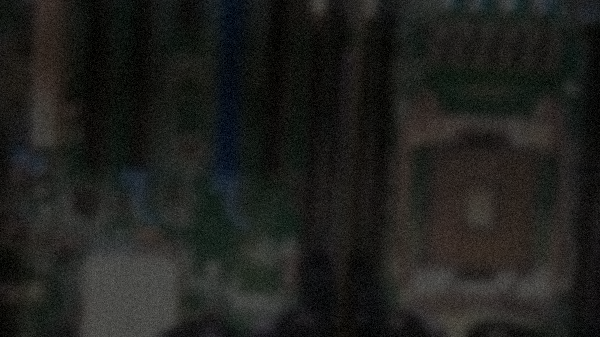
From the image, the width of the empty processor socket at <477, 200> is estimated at 48 millimetres.
